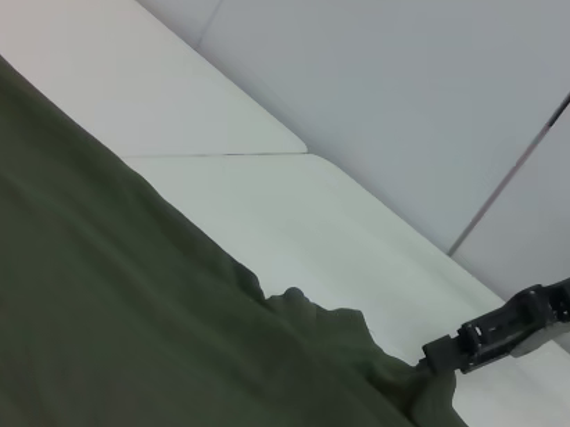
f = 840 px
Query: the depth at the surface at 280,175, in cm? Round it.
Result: 78
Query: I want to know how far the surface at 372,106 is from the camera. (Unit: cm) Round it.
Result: 90
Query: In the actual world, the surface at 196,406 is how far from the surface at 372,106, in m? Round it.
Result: 0.54
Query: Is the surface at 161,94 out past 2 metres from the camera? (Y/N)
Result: N
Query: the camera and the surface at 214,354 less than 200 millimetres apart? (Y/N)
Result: N
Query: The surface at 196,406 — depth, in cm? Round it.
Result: 42
